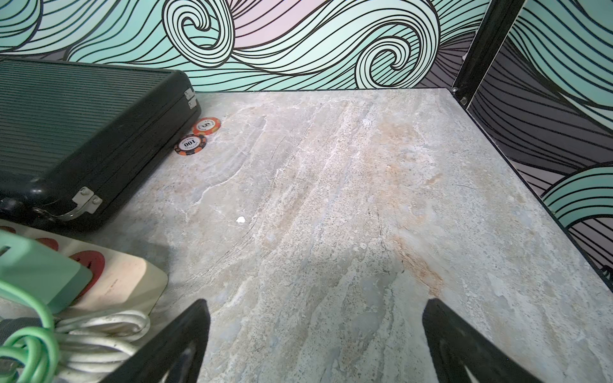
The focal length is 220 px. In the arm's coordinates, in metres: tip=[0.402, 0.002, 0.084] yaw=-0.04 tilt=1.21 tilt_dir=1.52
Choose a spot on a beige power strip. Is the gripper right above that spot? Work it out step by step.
Beige power strip: pixel (129, 281)
Spot straight below the gripper: (310, 347)
Gap right in the image ≈ -0.128 m
Gap up in the image ≈ 0.030 m
Image right, in the arm's axes = (cos(yaw), sin(yaw)) = (cos(-0.04), sin(-0.04)) = (0.999, -0.040)
Image up, in the arm's axes = (-sin(yaw), cos(yaw)) = (0.040, 0.999)
Move = gap right * image right + gap up * image up = -0.128 * (0.999, -0.040) + 0.030 * (0.040, 0.999) = (-0.127, 0.035) m
New position = tip + move = (0.402, 0.002) + (-0.127, 0.035) = (0.275, 0.037) m
Distance to move = sqrt((-0.127)^2 + 0.035^2) = 0.132 m
Lined up (within 0.02 m)? 0.132 >= 0.02, so no
